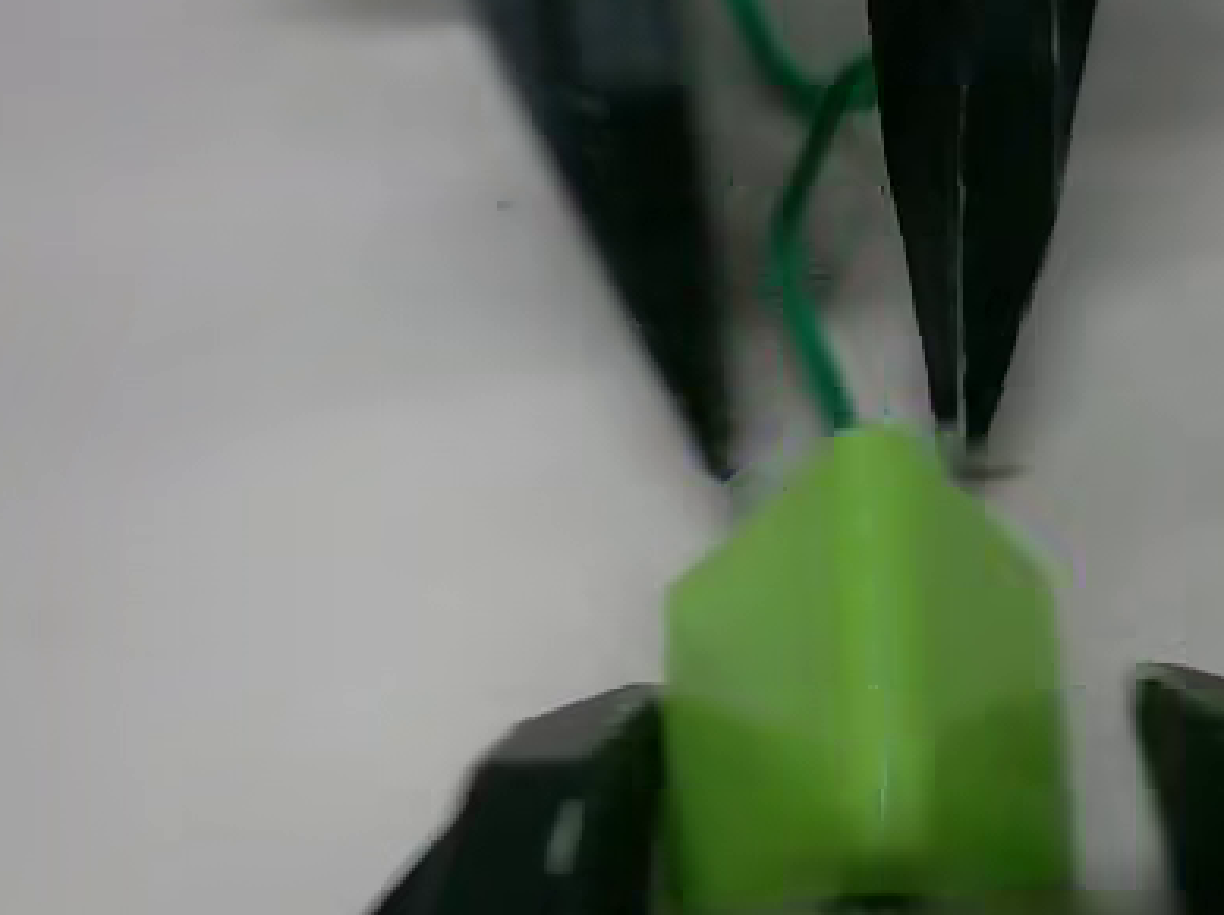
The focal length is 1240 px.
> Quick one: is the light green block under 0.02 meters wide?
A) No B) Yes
A
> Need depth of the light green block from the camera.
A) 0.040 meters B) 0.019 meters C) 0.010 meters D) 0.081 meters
D
